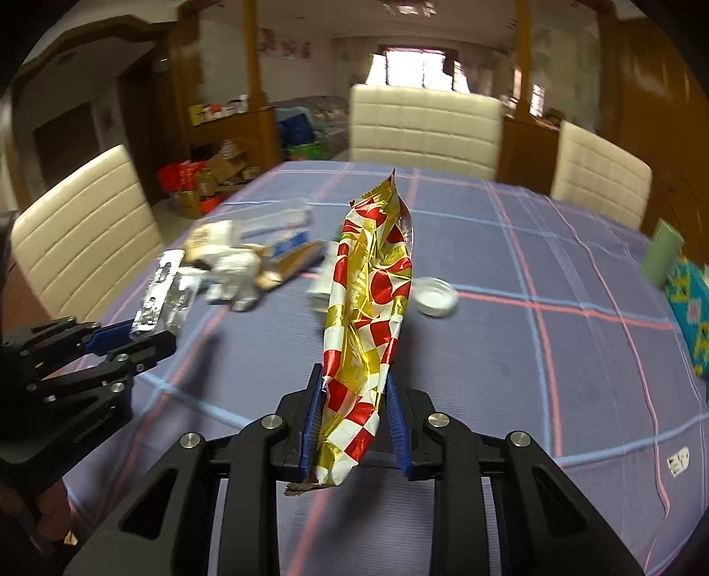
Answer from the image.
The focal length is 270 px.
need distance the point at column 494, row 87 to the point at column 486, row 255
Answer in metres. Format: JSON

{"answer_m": 5.38}

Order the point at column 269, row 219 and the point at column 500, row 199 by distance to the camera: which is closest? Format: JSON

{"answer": "point at column 269, row 219"}

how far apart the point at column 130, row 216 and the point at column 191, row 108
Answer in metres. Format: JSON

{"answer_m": 2.24}

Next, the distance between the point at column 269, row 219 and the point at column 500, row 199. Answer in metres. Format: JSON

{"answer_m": 0.40}

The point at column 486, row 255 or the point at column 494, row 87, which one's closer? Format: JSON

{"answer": "point at column 486, row 255"}

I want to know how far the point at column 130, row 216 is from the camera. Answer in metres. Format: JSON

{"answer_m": 0.50}

